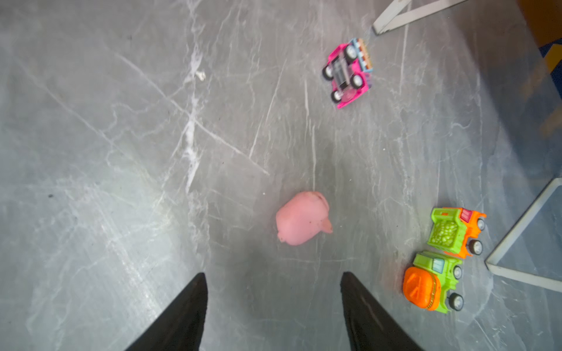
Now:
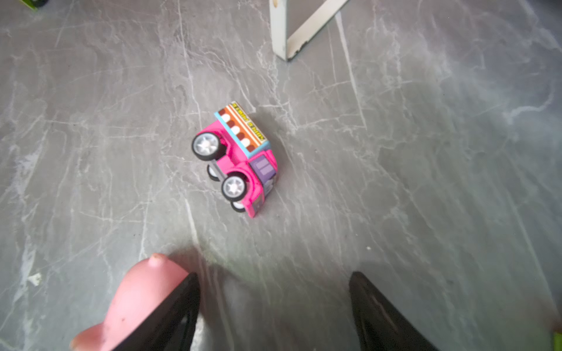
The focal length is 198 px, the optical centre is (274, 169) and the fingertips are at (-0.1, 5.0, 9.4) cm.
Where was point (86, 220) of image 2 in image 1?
[241, 57]
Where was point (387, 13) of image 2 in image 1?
[428, 42]
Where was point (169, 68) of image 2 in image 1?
out of view
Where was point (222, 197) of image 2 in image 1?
[326, 89]
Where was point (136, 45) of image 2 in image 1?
out of view
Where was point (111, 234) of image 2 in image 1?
[257, 75]
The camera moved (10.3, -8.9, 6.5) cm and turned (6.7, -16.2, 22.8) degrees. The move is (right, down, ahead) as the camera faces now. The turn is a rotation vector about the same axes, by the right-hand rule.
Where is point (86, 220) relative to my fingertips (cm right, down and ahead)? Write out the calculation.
In image 1: (241, 57)
Lens distortion: small
With the camera's turn undone = (241, 57) rotated by (-6.7, 16.2, -22.8) degrees = (263, 97)
Shift in x = 263 - 86 = 177 px
Pixels from centre = 263 - 274 = -11 px
Depth = (focal length * move right - pixels from centre * move ahead) / shift = (198 * 10.3 - (-11) * 6.5) / 177 = (2039.4 - (-71.5)) / 177 = 2110.9 / 177 = 11.9 cm
Right of the camera ~ -11.3 cm
Down from the camera ~ 2.9 cm
Offset = (right, down, depth) - fingertips = (-11.3, 2.9, 11.9) - (-0.1, 5.0, 9.4) = (-11.2, -2.1, 2.5) cm
Is that point where the fingertips would close? no
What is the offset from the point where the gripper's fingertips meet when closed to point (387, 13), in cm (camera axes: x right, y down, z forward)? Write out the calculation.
In image 1: (428, 42)
Lens distortion: small, but non-square pixels can throw off triangulation
Depth by eye ~ 14.2 cm
Right of the camera ~ 8.2 cm
Down from the camera ~ -10.5 cm
Offset = (right, down, depth) - fingertips = (8.2, -10.5, 14.2) - (-0.1, 5.0, 9.4) = (8.3, -15.5, 4.8) cm
Is that point where the fingertips would close? no
